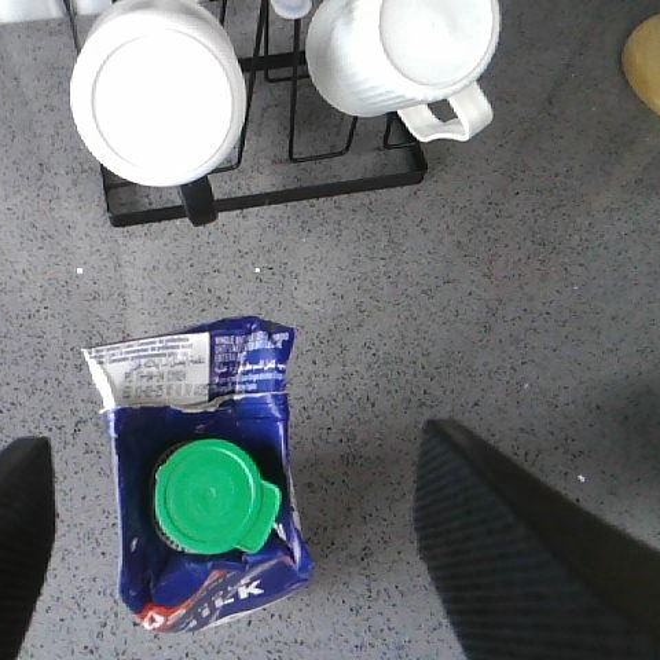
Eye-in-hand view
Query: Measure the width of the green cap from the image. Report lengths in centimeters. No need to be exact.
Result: 4
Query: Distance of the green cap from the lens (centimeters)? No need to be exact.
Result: 20
